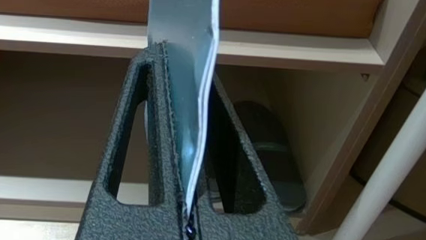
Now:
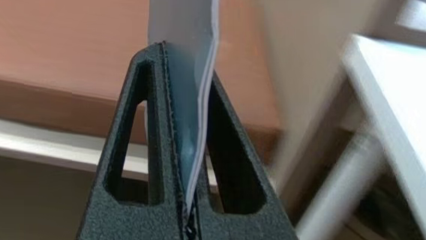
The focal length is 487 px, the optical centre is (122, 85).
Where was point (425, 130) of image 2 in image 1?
out of view
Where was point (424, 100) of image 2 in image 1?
out of view
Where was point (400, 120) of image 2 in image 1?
out of view
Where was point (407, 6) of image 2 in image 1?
out of view
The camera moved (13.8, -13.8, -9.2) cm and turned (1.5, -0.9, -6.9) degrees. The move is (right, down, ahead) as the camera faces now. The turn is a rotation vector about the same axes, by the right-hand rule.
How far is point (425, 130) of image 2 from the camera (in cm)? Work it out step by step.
Match in image 1: out of view, so can't triangulate
Depth: about 44.9 cm
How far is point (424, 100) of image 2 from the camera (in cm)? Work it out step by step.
Match in image 1: out of view, so can't triangulate
Depth: about 48.6 cm
